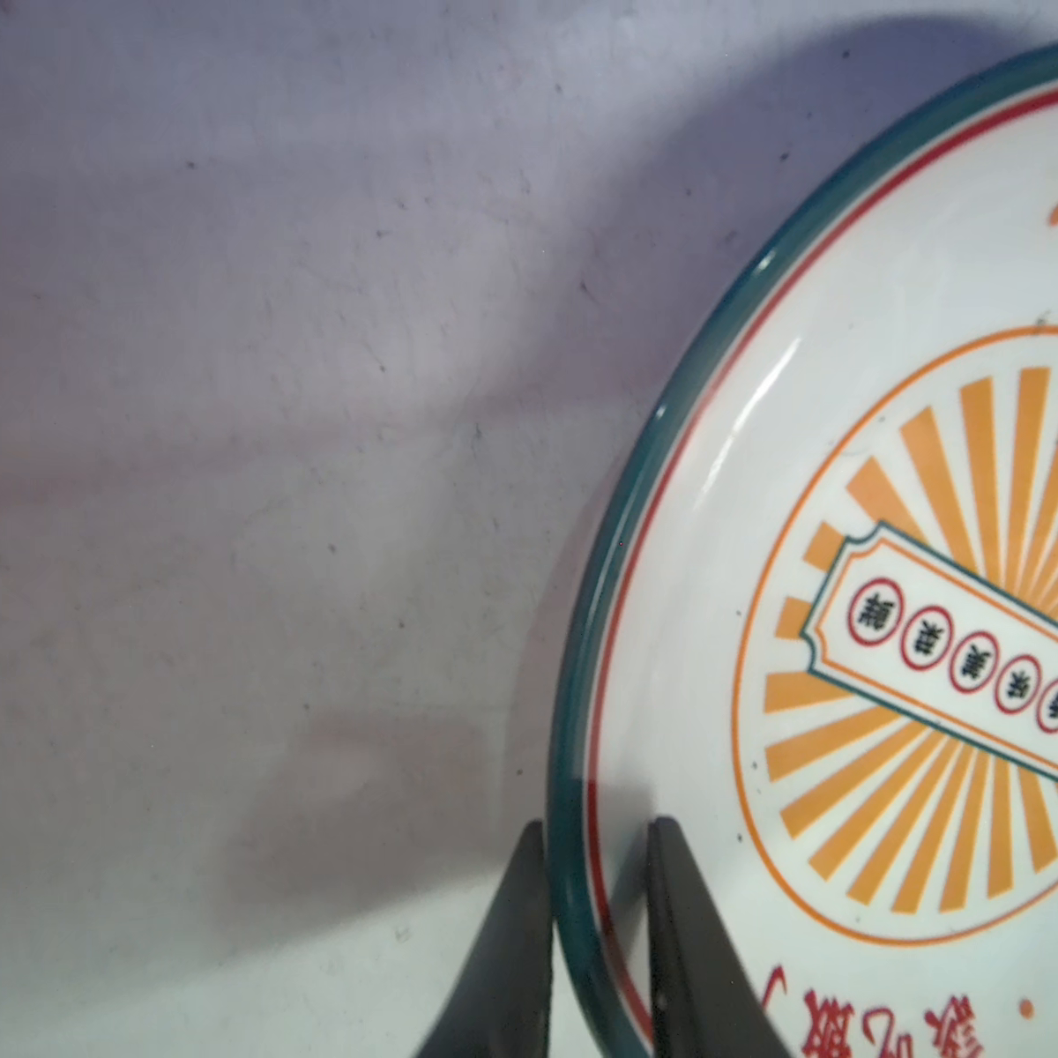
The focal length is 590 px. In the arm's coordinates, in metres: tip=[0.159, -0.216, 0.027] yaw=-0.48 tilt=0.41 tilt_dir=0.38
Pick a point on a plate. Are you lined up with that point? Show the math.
Plate: pixel (996, 651)
Going straight down, the gripper lands at: (592, 862)
Offset right in the picture ≈ 0.086 m
Offset up in the picture ≈ 0.022 m
Picture right, in the arm's axes = (cos(yaw), sin(yaw)) = (cos(-0.48), sin(-0.48)) = (0.887, -0.462)
Picture up, in the arm's axes = (-sin(yaw), cos(yaw)) = (0.462, 0.887)
Move = offset right × picture right + offset up × picture up = 0.086 × (0.887, -0.462) + 0.022 × (0.462, 0.887) = (0.086, -0.020) m
Target = tip + move = (0.159, -0.216) + (0.086, -0.020) = (0.245, -0.236) m
Distance to move = √(0.086² + (-0.020)²) = 0.088 m
Lined up (within 0.02 m)? 0.088 ≥ 0.02, so no
